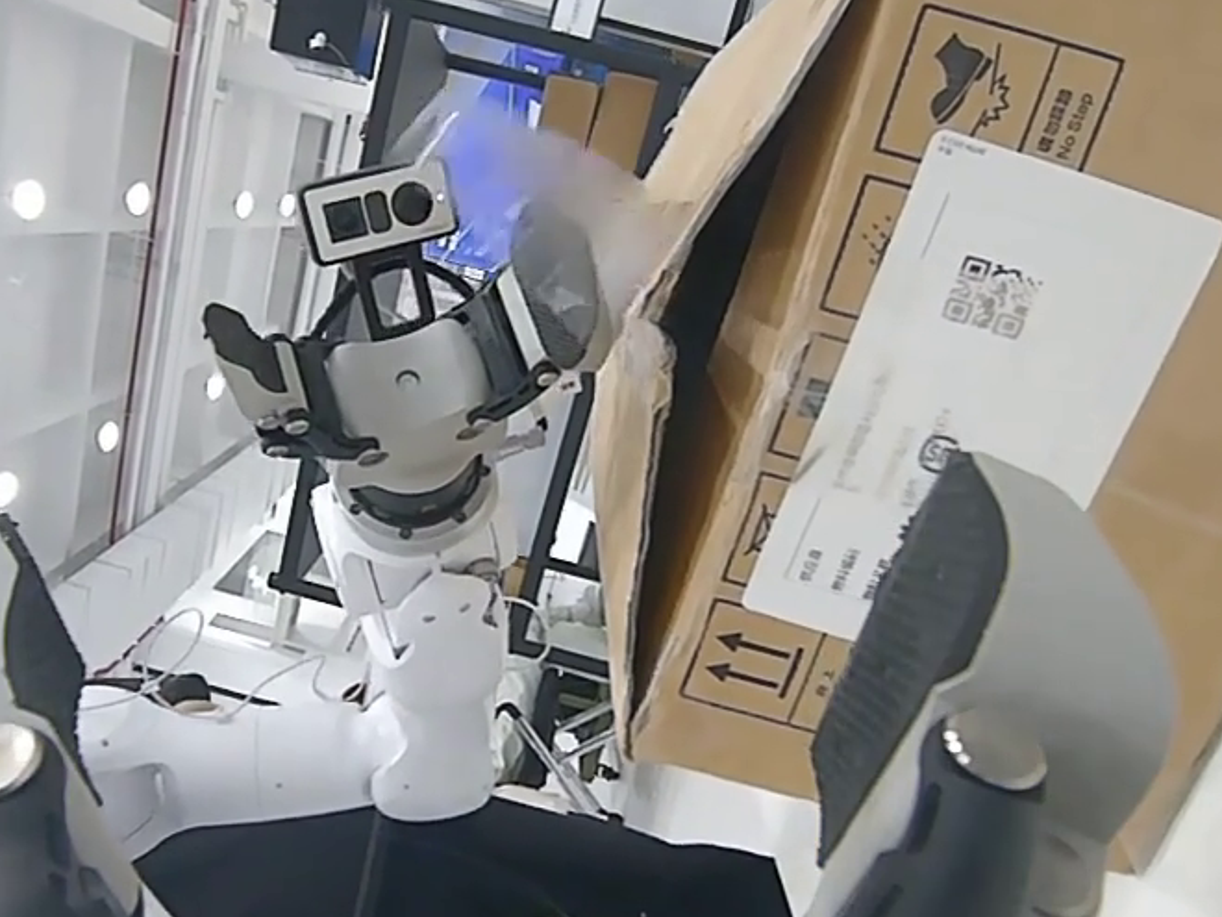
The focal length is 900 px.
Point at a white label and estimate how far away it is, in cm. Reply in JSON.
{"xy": [1017, 375], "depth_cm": 22.4}
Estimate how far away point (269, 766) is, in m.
0.656
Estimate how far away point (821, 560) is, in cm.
24.3
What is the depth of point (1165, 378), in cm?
22.1
